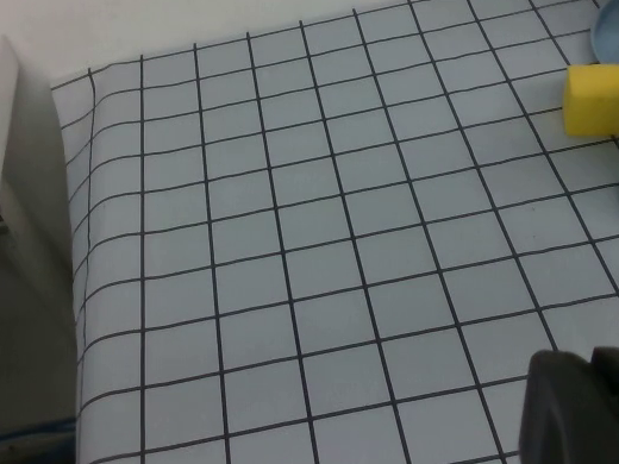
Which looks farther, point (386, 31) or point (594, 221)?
point (386, 31)

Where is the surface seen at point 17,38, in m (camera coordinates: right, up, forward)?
(-0.270, 0.179, 0.670)

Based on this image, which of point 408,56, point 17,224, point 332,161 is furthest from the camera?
point 17,224

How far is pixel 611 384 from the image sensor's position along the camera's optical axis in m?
0.103

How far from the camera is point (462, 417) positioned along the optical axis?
42.5 centimetres

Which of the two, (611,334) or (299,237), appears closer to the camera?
(611,334)

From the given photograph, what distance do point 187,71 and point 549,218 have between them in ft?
1.164

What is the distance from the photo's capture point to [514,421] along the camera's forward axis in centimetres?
41.9

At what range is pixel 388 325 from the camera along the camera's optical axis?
470mm

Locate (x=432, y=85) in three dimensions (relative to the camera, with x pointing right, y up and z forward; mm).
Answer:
(105, 125, 616)

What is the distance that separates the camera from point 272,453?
426mm

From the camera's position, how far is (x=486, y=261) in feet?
1.615

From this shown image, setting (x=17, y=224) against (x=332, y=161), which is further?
(x=17, y=224)

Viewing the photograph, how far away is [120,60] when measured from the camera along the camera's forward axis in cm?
70.1

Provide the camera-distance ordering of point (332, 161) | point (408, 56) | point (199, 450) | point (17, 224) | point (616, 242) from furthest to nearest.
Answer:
point (17, 224) → point (408, 56) → point (332, 161) → point (616, 242) → point (199, 450)

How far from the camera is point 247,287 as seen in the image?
0.505 metres

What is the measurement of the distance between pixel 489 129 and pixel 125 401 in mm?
338

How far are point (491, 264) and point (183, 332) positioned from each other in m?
0.211

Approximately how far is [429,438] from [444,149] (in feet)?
0.777

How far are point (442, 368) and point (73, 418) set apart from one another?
90.5cm

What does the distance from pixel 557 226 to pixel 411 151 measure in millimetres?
127

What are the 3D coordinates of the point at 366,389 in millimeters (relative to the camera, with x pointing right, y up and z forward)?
(34, -96, 444)

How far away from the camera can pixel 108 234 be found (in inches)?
21.76
